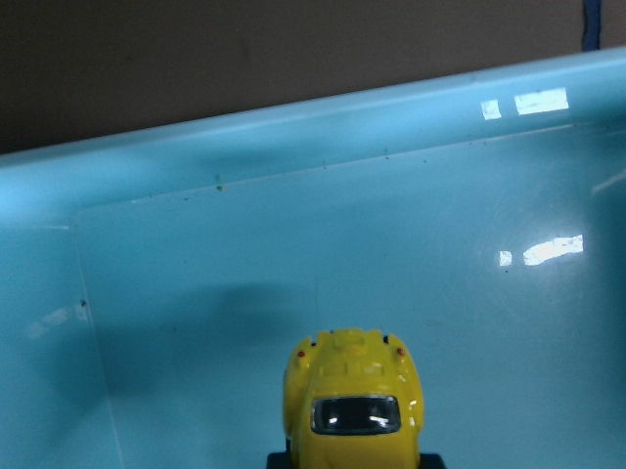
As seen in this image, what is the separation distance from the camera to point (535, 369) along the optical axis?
23.1cm

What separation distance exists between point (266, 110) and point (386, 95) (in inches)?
1.31

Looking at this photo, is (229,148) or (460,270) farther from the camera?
(460,270)

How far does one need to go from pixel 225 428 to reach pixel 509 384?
0.148m

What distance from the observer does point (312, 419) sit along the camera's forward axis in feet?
0.388

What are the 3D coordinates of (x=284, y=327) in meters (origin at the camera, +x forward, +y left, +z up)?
(0.230, 0.015, -0.048)

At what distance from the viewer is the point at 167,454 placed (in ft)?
0.772

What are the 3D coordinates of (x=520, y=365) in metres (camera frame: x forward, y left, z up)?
(0.231, -0.106, -0.068)

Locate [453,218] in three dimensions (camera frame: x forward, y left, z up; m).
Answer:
(0.226, -0.069, 0.007)

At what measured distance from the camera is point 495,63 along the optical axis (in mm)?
223

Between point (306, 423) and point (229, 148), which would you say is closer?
point (306, 423)

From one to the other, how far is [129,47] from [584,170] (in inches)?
9.14

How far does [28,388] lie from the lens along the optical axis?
0.190m

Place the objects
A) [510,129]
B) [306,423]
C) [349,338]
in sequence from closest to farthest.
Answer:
[306,423] < [349,338] < [510,129]

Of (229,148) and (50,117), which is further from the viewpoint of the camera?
(50,117)

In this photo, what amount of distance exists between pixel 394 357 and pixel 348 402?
0.024 meters

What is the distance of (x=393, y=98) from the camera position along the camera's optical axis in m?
0.124

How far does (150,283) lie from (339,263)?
0.097m

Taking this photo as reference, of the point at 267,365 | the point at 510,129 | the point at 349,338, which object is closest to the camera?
the point at 349,338

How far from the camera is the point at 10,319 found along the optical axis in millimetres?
187

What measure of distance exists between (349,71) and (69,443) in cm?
21.9

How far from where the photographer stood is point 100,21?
0.721ft

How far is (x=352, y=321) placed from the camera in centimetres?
23.0
